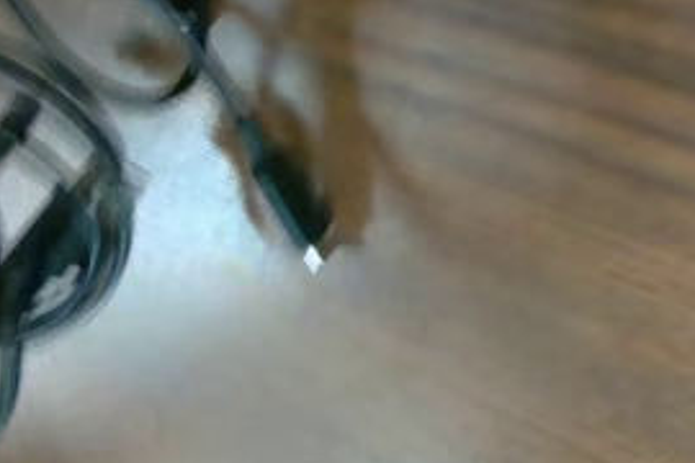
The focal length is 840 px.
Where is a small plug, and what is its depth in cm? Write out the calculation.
Location: (299, 204)
Edges: (242, 118), (321, 242)
Span in pixels = sqrt((321 - 242)^2 + (242 - 118)^2) = 147 px
Physical span: about 3.8 cm
Distance from the camera = focal length * physical span / span in pixels = 840 * 3.8 / 147 = 21.7 cm
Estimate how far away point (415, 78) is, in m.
0.18
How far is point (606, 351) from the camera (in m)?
0.17
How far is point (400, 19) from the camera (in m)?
0.17
